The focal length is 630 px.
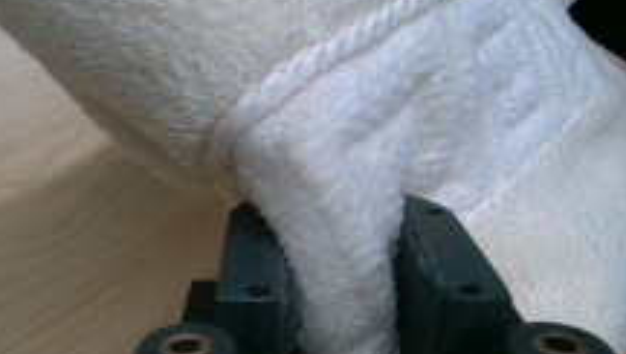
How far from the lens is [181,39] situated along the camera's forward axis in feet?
0.272

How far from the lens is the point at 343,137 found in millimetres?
92

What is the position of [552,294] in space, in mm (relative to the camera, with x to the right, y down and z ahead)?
(44, 22, 117)

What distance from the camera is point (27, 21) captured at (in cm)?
8.1

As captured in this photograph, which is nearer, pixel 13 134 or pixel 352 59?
pixel 352 59

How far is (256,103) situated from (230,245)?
2.0 centimetres

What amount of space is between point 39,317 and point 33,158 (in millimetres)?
70

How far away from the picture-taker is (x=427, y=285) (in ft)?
0.268

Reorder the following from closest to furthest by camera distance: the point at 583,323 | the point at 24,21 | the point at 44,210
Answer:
the point at 24,21, the point at 583,323, the point at 44,210

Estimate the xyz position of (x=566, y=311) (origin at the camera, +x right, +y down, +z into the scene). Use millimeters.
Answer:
(46, 25, 117)

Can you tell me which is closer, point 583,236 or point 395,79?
point 395,79

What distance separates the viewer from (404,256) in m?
0.092

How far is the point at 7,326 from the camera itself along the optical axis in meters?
0.192

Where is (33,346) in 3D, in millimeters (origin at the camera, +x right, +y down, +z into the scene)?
(-88, 53, 190)

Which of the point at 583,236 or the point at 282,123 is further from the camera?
the point at 583,236

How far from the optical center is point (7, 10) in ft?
0.266

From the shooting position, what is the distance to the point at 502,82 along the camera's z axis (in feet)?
0.421

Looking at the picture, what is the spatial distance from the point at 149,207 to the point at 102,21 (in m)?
0.166

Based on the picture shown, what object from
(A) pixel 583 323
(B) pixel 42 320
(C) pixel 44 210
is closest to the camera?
(A) pixel 583 323

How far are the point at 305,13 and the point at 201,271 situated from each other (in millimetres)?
153

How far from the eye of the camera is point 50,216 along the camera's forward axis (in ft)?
0.734

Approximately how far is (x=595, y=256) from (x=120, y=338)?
144 mm
